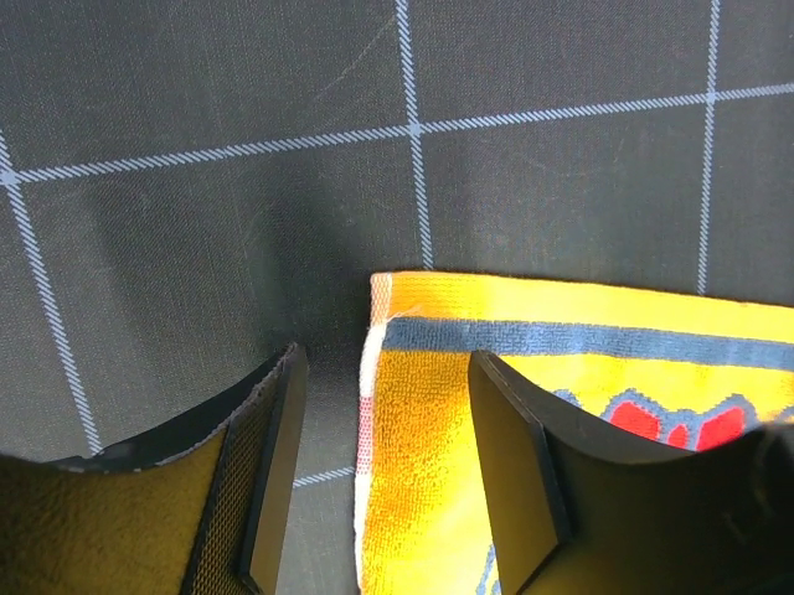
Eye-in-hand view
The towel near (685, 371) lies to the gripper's right.
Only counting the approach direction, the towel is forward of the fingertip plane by 1.5 centimetres.
